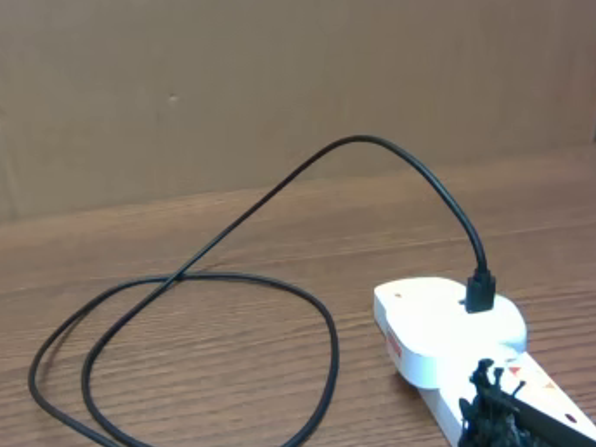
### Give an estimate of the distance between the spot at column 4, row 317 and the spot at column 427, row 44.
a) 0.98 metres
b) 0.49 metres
b

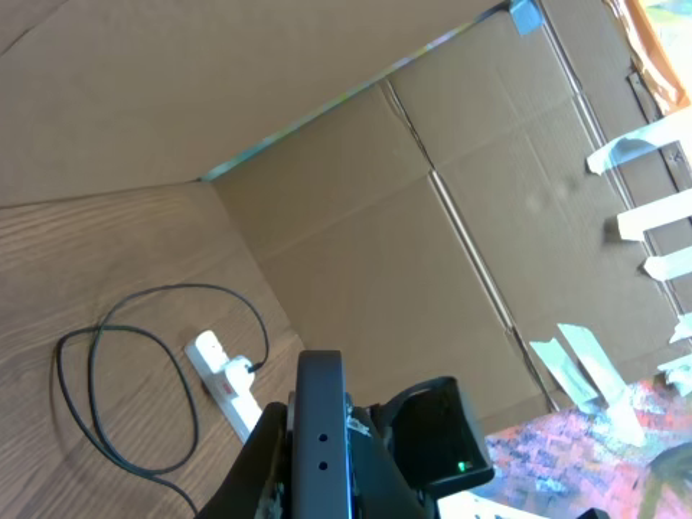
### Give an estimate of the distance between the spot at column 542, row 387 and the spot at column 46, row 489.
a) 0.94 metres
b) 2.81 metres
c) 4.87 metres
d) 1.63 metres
a

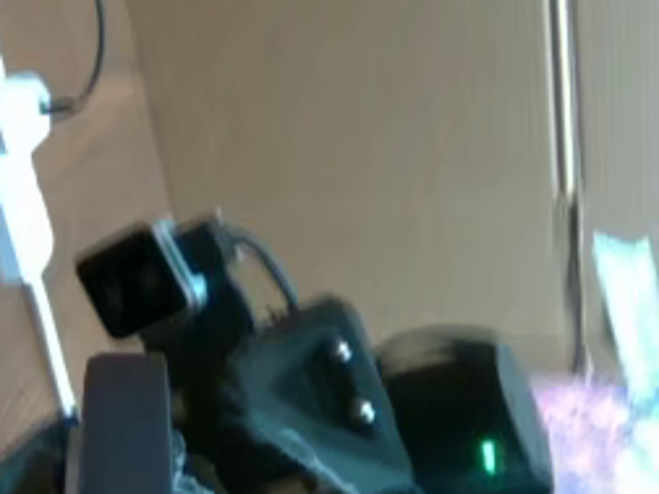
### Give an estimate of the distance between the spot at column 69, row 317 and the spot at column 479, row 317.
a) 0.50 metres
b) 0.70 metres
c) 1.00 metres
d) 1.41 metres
a

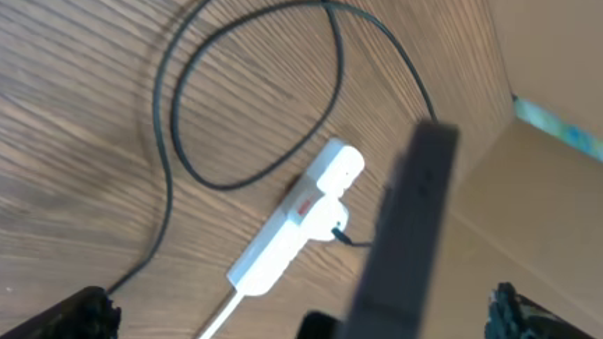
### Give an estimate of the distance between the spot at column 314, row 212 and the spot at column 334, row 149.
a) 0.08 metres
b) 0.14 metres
a

